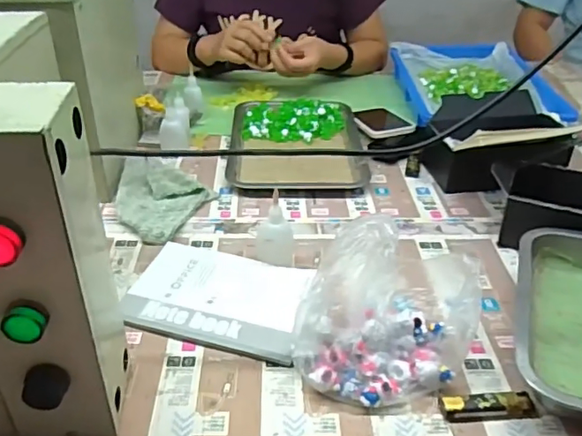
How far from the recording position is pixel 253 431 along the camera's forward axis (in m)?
0.455

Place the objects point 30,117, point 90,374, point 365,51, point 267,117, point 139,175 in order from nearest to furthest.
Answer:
1. point 30,117
2. point 90,374
3. point 139,175
4. point 267,117
5. point 365,51

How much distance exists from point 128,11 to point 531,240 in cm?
65.4

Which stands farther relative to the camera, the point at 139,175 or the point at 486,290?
the point at 139,175

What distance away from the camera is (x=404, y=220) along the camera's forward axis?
72.6cm

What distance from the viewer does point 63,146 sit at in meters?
0.324

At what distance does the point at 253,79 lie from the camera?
108.8 centimetres

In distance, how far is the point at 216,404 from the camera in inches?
18.68

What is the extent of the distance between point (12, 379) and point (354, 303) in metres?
0.296

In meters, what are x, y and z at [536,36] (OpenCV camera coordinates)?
(0.621, -0.460, 1.414)

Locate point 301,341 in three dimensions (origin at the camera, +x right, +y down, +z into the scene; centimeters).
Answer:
(1.0, 11.5, 50.8)

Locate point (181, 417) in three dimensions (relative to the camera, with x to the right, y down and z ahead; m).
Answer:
(-0.094, 0.171, 0.463)

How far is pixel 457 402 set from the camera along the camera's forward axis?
476 millimetres

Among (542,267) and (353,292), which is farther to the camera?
(542,267)

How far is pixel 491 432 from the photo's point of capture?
0.466 metres

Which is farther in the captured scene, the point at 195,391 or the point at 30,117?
the point at 195,391

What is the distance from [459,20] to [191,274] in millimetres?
1826

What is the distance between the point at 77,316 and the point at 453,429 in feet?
1.051

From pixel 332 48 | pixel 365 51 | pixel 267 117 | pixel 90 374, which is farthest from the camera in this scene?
pixel 365 51

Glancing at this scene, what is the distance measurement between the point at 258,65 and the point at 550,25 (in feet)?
2.543

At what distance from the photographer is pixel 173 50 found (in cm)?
114.2

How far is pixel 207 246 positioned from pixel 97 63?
27.7 centimetres

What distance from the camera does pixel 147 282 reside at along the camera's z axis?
59.6cm
